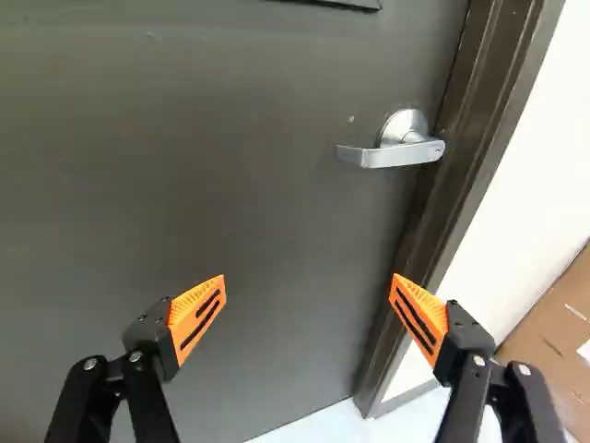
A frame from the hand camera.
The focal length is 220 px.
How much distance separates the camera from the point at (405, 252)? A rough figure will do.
It's 46 centimeters away.
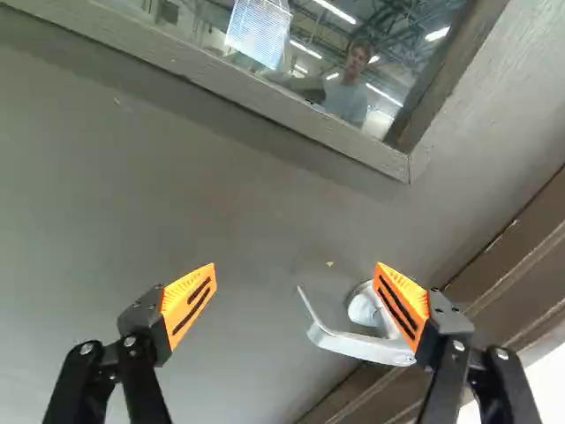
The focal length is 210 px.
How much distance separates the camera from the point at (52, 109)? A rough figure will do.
It's 15 centimeters away.
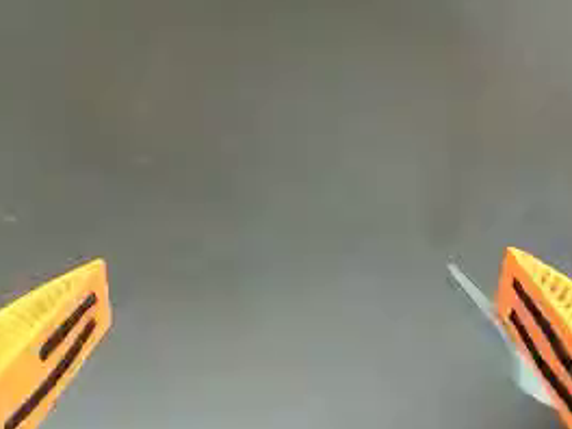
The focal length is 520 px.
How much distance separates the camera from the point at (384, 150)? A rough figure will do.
It's 19 centimeters away.
